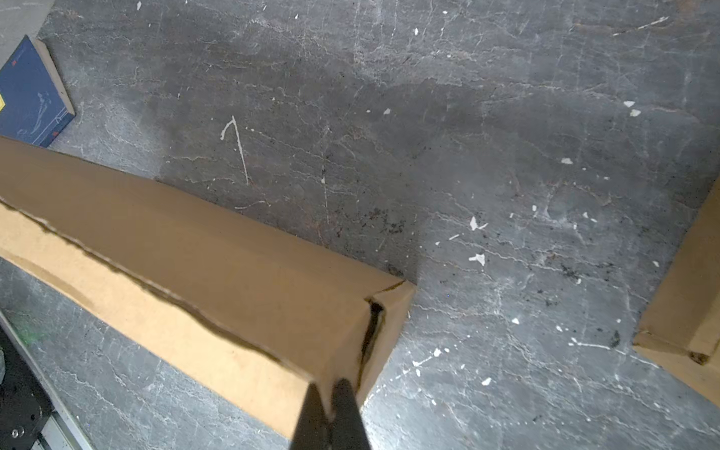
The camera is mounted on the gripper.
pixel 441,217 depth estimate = 27cm
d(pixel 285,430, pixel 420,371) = 20cm
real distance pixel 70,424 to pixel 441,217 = 42cm
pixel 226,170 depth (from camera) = 32cm
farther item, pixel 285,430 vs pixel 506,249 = pixel 506,249
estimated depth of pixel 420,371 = 27cm
